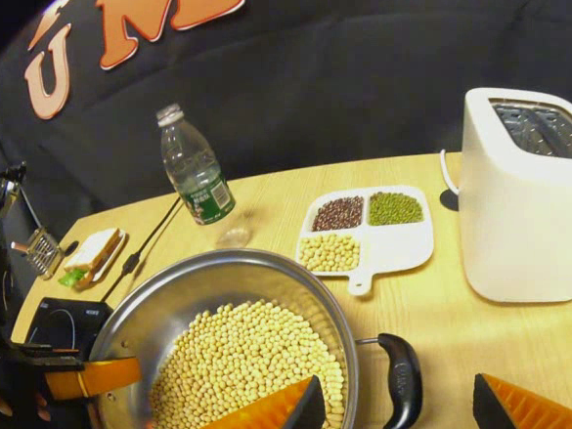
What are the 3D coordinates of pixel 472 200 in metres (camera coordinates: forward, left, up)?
(0.266, -0.172, 0.021)

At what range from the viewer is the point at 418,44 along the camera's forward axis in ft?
1.639

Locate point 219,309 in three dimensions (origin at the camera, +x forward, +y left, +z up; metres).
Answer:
(0.342, 0.079, -0.113)

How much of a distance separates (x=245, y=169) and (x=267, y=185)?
14.1cm

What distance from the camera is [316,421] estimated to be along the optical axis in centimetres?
11.6

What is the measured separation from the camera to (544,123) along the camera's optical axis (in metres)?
0.244

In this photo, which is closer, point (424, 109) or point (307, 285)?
point (307, 285)

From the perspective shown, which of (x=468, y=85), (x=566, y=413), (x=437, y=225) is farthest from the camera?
(x=468, y=85)

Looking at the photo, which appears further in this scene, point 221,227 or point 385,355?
point 221,227

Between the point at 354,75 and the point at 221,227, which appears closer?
the point at 221,227

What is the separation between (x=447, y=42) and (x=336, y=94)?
245 millimetres

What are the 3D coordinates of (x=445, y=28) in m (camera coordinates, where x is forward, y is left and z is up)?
(0.465, -0.249, 0.419)

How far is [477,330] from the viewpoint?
24.3 centimetres

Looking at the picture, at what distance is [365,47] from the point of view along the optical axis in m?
0.529

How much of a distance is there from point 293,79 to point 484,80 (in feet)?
1.226

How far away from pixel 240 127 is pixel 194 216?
33.1 centimetres

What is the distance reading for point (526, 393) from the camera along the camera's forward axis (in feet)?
0.272

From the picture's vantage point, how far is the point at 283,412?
106 mm

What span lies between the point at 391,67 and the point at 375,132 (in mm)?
162

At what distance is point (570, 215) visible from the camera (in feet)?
0.549

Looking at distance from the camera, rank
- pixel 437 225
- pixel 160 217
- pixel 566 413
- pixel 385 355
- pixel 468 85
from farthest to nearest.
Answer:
pixel 160 217, pixel 468 85, pixel 437 225, pixel 385 355, pixel 566 413

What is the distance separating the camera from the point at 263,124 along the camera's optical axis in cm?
67.2

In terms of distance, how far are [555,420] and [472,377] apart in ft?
0.586
